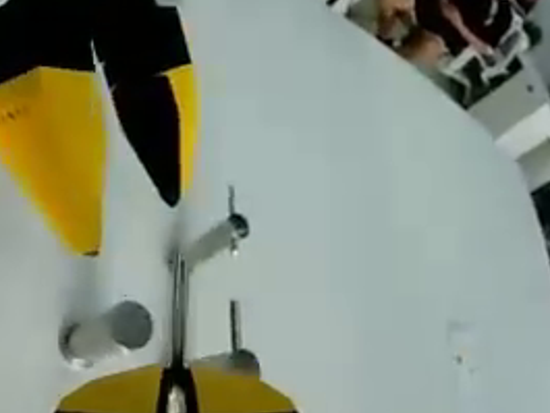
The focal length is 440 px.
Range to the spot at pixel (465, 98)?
3390 mm
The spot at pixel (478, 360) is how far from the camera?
469 mm
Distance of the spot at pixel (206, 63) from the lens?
357 mm
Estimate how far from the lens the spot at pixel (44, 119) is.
82 mm
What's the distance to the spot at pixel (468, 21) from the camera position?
2081 mm
